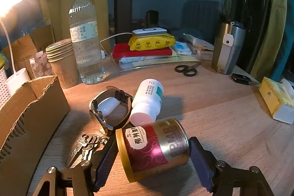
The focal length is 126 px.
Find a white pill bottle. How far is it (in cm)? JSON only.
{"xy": [147, 99], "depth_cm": 16.8}
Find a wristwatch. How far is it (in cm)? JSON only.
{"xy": [109, 110], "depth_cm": 19.1}
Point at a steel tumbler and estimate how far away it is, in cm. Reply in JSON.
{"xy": [226, 48], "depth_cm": 26.0}
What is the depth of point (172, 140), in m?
0.107
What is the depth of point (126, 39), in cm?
48.1
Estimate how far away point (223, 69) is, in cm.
30.5
